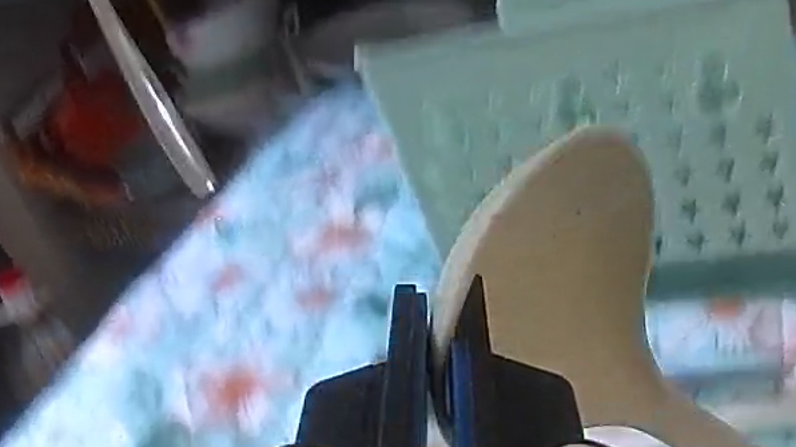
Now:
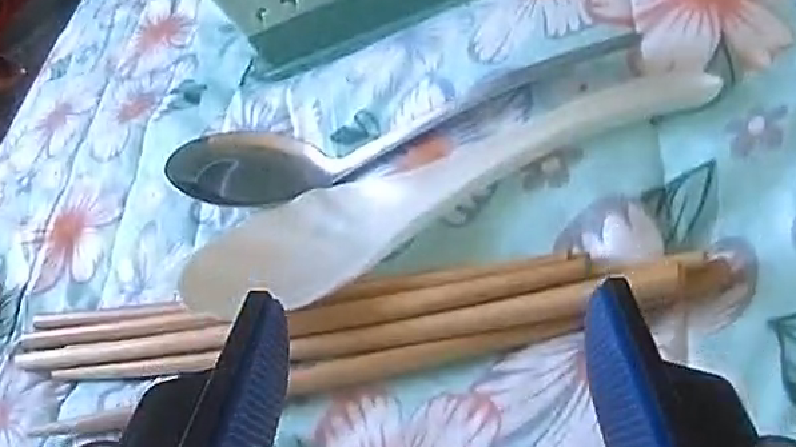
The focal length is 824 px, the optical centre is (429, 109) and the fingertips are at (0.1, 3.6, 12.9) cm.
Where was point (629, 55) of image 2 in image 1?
[776, 379]
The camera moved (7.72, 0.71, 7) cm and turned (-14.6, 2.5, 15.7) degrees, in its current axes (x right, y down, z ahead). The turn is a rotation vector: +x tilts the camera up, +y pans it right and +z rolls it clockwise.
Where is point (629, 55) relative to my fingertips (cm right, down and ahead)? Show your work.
Same point in image 1: (776, 379)
Lens distortion: too large to triangulate
Depth ≈ 23.9 cm
Right of the camera = (x − centre x) × depth ÷ focal length = (629 − 429) × 23.9 ÷ 824 = 5.8 cm
Down from the camera = (y − centre y) × depth ÷ focal length = (55 − 109) × 23.9 ÷ 824 = -1.6 cm
Offset = (right, down, depth) − fingertips = (5.8, -1.6, 23.9) − (0.1, 3.6, 12.9) = (5.7, -5.2, 11.0) cm
Is that point where the fingertips would close? no
